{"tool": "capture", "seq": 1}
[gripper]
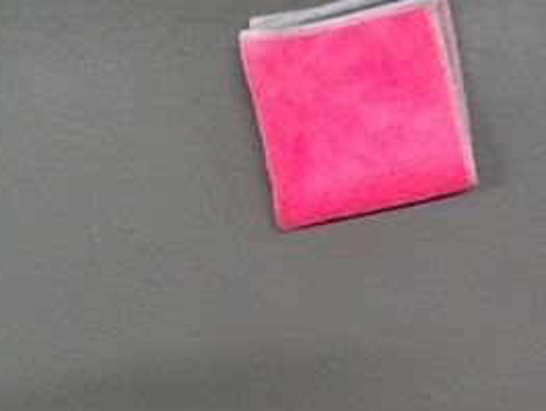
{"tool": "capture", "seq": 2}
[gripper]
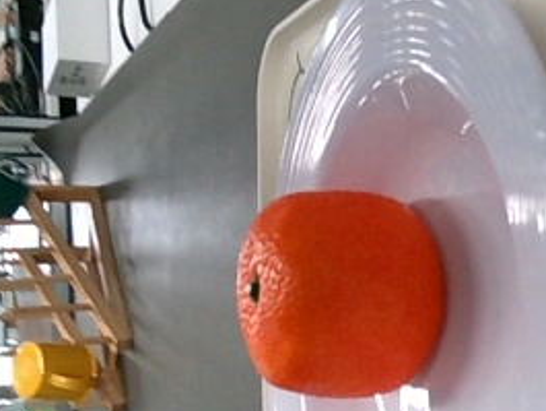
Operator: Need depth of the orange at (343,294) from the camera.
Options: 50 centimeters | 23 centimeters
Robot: 23 centimeters
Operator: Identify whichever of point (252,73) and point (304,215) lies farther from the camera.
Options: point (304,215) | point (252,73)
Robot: point (252,73)
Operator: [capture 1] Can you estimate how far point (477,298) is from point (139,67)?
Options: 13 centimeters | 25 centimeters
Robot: 25 centimeters
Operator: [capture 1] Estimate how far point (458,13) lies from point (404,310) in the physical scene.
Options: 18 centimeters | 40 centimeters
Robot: 18 centimeters
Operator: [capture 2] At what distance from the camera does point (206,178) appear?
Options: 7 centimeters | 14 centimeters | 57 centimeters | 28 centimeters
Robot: 57 centimeters
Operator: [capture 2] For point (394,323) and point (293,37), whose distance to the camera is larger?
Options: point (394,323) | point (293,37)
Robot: point (293,37)
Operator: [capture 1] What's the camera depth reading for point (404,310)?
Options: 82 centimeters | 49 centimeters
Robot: 49 centimeters
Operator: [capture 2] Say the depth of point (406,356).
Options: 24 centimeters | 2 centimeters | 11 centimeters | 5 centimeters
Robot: 24 centimeters
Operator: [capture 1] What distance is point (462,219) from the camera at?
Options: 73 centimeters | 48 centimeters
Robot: 48 centimeters
